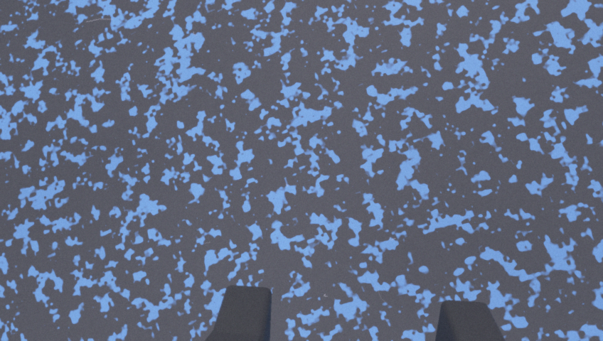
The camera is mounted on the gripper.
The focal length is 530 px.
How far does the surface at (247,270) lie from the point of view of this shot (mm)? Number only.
208
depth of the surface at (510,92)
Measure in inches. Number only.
7.9
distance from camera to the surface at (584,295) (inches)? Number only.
7.4
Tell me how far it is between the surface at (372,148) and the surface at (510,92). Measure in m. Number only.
0.056
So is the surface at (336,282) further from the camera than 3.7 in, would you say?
yes
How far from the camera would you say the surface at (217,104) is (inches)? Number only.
8.7
